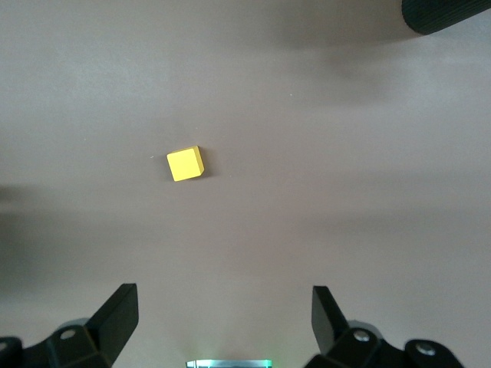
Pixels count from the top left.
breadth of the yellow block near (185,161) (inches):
2.1
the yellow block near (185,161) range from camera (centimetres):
51.3
